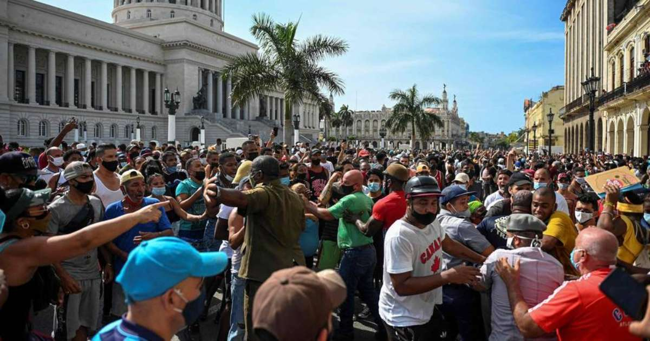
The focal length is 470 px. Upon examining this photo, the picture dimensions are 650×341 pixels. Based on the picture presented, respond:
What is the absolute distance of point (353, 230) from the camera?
5.48m

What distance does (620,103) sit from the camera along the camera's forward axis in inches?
1170

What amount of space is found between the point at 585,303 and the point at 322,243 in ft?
13.3

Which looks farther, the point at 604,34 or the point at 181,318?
the point at 604,34

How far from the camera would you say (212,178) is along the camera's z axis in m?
5.93

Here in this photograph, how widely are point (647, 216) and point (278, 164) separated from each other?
425 cm

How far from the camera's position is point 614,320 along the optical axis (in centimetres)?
274

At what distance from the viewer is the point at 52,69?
47.7m

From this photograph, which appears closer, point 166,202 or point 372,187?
point 166,202

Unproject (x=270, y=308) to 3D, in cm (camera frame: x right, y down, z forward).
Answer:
(-21, 52, 180)

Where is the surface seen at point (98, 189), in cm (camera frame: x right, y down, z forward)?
(-293, 24, 612)

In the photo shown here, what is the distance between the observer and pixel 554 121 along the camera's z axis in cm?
7262

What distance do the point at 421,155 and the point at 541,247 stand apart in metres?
14.3

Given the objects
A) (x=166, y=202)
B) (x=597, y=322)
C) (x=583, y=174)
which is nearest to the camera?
(x=597, y=322)

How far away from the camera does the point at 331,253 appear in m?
6.29

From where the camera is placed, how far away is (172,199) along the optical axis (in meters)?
5.63

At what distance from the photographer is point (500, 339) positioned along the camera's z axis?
11.4 feet

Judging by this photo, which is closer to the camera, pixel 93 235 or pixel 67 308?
pixel 93 235

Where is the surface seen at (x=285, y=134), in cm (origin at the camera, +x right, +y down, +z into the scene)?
(-182, -164, 2164)

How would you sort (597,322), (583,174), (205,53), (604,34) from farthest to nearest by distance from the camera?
(205,53)
(604,34)
(583,174)
(597,322)

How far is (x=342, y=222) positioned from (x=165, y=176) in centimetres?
444

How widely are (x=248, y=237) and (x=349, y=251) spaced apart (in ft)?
5.68

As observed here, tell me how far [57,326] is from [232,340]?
1710mm
